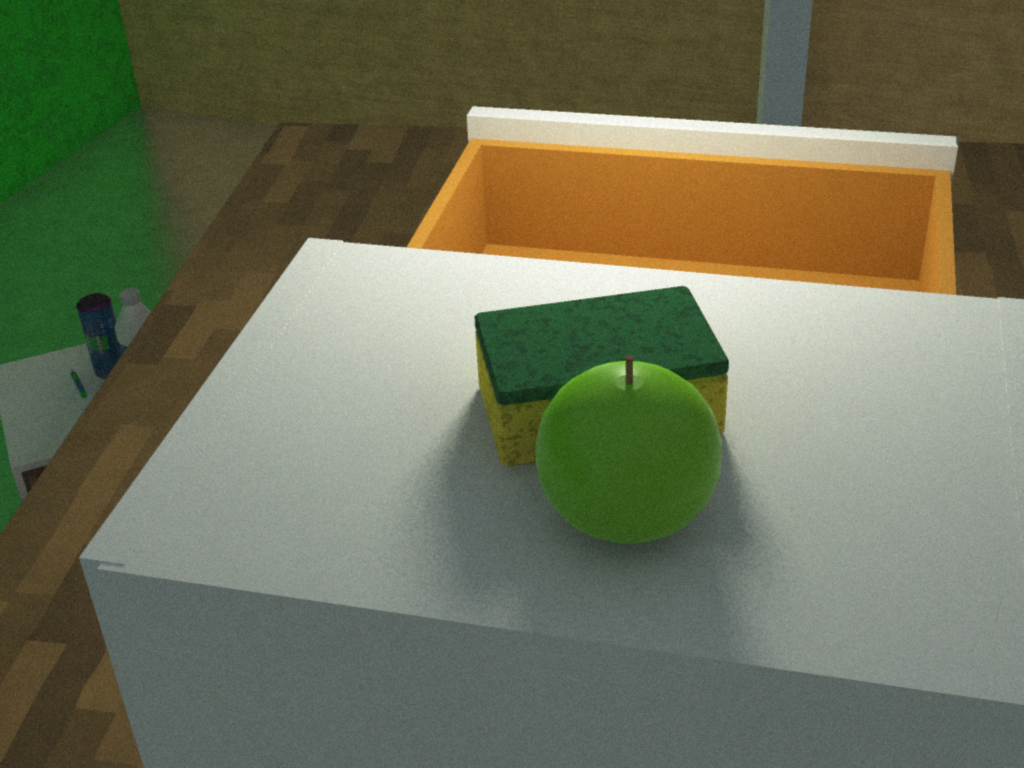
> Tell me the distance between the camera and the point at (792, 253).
79.7 cm
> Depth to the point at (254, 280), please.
168.4 cm
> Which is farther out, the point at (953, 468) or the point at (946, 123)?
the point at (946, 123)
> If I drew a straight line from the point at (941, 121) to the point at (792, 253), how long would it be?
291.0 cm
